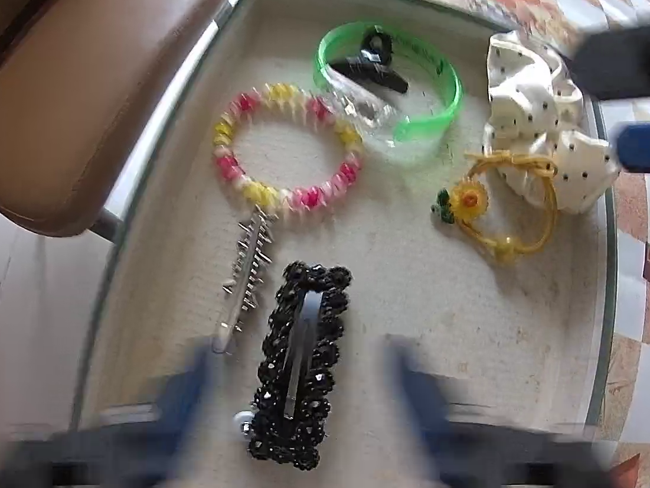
Which way across the photo must the black beaded hair clip be dragged so that it reaches the beige-lined tray at (516, 332)? Choose right or left.
(A) right
(B) left
A
Estimate the width of the black beaded hair clip: is it above 4 centimetres?
(A) No
(B) Yes
A
To drag the beige-lined tray at (516, 332) across to the black beaded hair clip, does it go up or down in the image?
(A) up
(B) down
B
